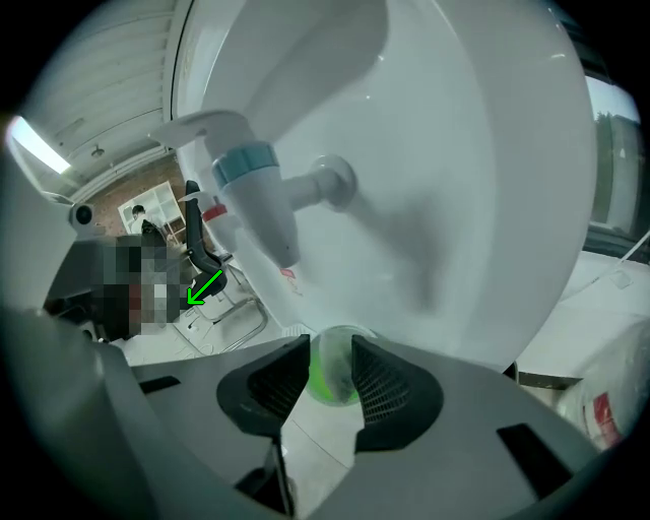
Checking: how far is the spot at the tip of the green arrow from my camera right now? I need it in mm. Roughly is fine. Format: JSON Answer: {"estimate_mm": 660}
